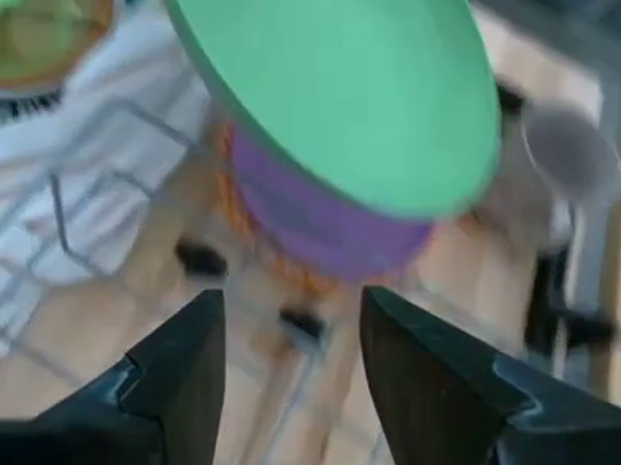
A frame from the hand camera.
Query: At what distance from the camera does the spot at pixel x=385, y=365 appear, in mm?
Result: 92 millimetres
Query: Estimate how far from the lens the spot at pixel x=38, y=326 is. Give it in mm.
Result: 346 millimetres
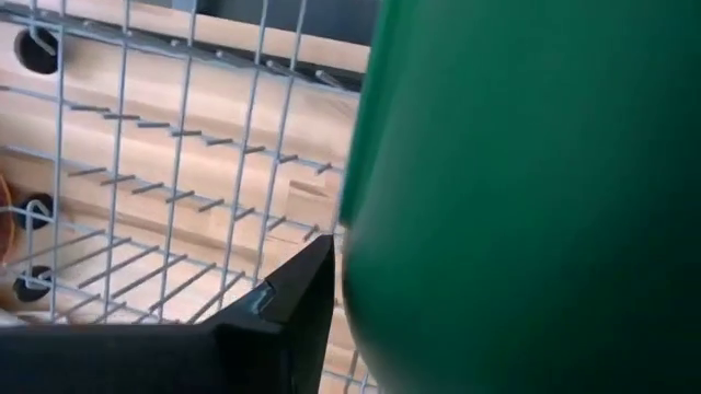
Query: At what distance from the camera does the spot at pixel x=272, y=164 appear, in mm?
Result: 342 millimetres
Query: Estimate how far from the lens the spot at pixel x=21, y=106 is. Give it in mm.
Result: 417 millimetres
